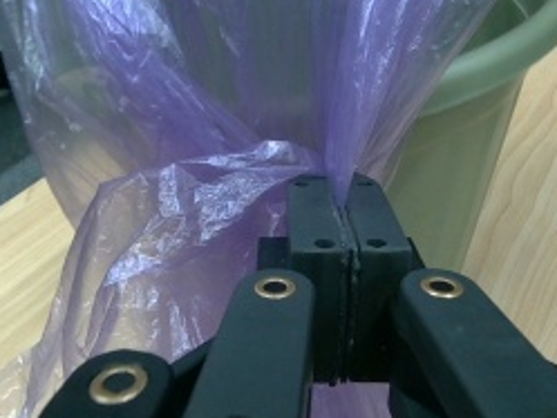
closest to cam between the spot at <168, 416> and the spot at <338, 155>?
=> the spot at <168, 416>
